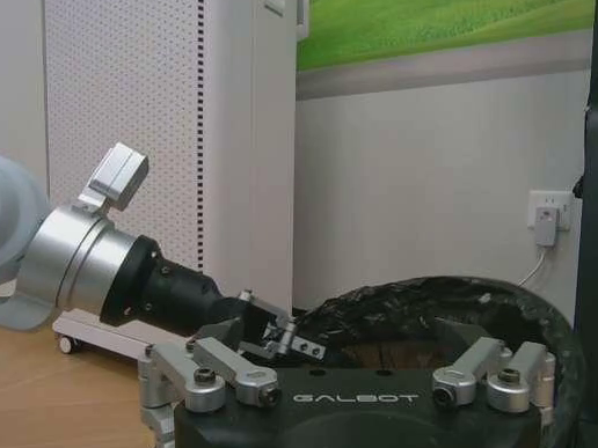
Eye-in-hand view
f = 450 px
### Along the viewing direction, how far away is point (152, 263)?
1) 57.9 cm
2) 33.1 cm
2

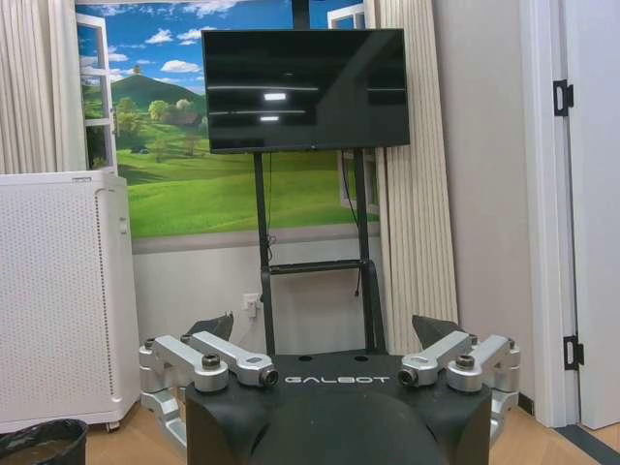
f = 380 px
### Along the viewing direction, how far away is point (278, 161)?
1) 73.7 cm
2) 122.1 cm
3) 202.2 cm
3

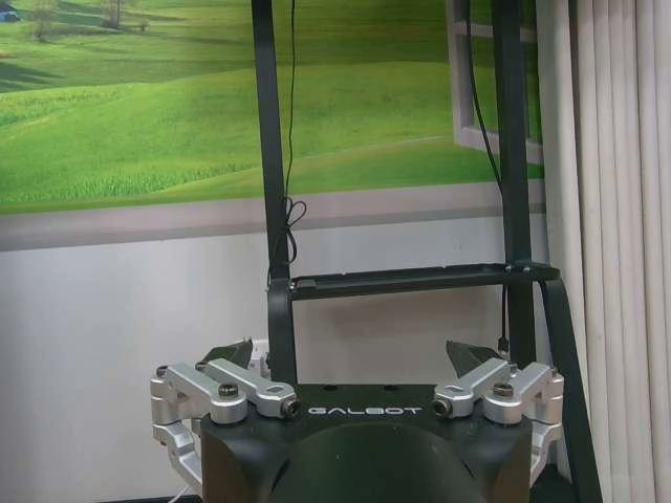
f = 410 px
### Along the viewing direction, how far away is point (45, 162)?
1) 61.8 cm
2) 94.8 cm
2

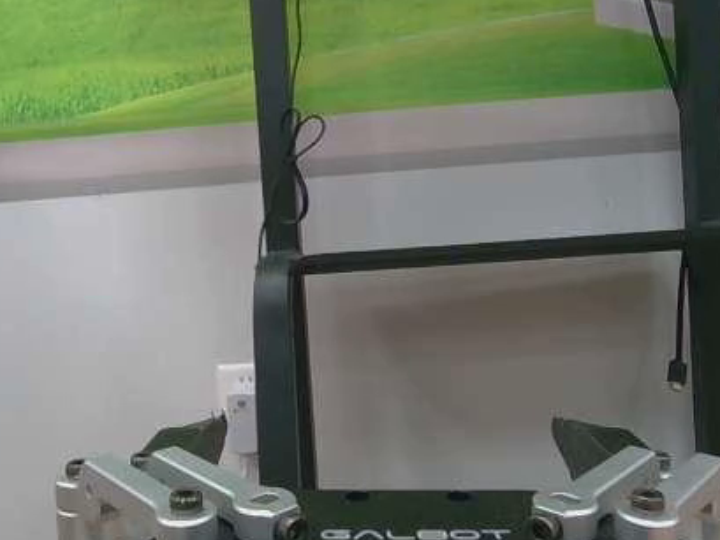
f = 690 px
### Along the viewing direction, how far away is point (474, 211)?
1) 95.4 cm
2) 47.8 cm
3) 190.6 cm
1

